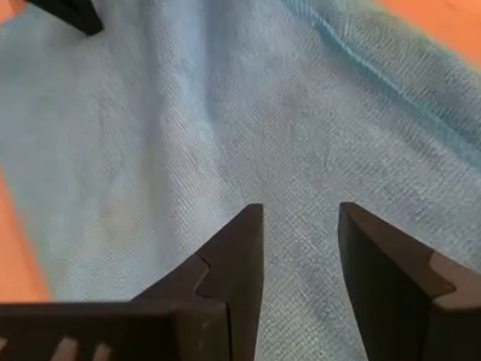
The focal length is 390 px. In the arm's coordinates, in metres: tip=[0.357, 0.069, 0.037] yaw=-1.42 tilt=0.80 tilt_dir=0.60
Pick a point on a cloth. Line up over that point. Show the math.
Cloth: at (253, 91)
Going straight down, the gripper lands at: (345, 240)
Gap right in the image ≈ -0.038 m
Gap up in the image ≈ 0.070 m
Image right, in the arm's axes = (cos(yaw), sin(yaw)) = (cos(-1.42), sin(-1.42)) = (0.150, -0.989)
Image up, in the arm's axes = (-sin(yaw), cos(yaw)) = (0.989, 0.150)
Move = gap right × image right + gap up × image up = -0.038 × (0.150, -0.989) + 0.070 × (0.989, 0.150) = (0.064, 0.048) m
Goal = tip + move = (0.357, 0.069) + (0.064, 0.048) = (0.421, 0.117) m
Distance to move = √(0.064² + 0.048²) = 0.080 m
Lined up already (within 0.02 m)? 0.080 ≥ 0.02, so no
